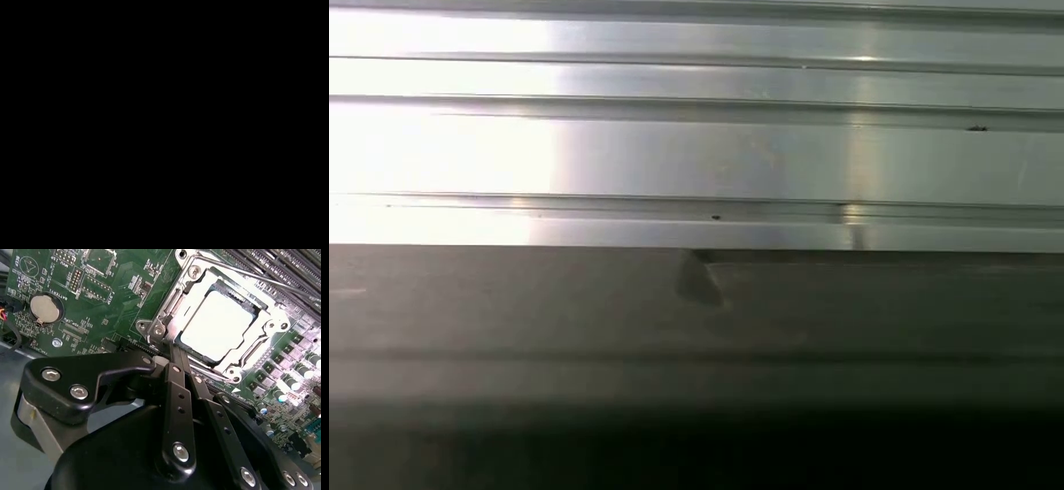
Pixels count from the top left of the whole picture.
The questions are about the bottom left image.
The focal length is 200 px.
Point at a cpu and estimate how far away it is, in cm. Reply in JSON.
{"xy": [218, 324], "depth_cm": 14.3}
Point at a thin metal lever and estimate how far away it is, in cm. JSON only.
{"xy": [271, 280], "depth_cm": 13.5}
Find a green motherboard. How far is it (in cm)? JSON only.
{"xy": [101, 315], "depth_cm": 14.8}
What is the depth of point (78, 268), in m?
0.133
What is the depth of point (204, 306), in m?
0.137
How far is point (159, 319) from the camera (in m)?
0.144
